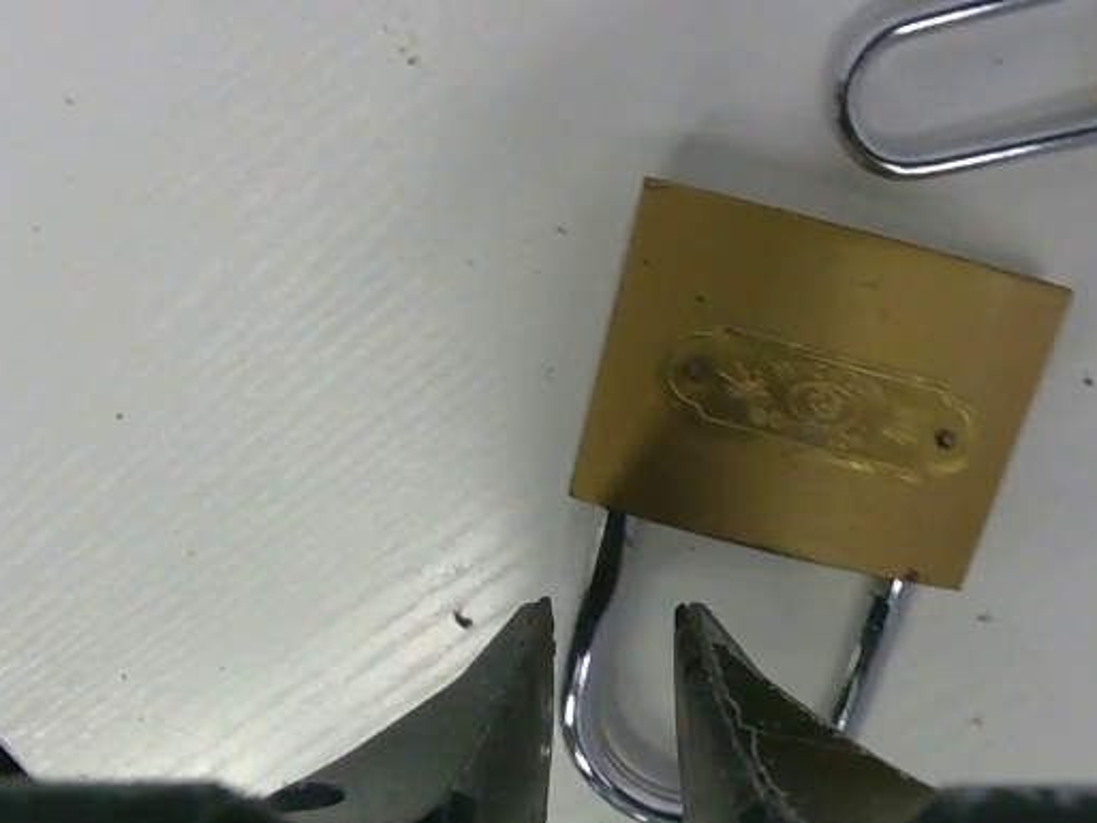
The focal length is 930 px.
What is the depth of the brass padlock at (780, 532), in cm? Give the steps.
Actual size ≈ 6.3 cm
Edges: (572, 481), (962, 578)
Apparent size = sqrt((962 - 572)^2 + (578 - 481)^2) = 402 px
Distance = focal length * actual size / apparent size = 930 * 6.3 / 402 = 14.6 cm
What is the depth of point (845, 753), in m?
0.09
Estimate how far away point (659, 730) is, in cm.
17.4
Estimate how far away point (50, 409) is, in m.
0.16
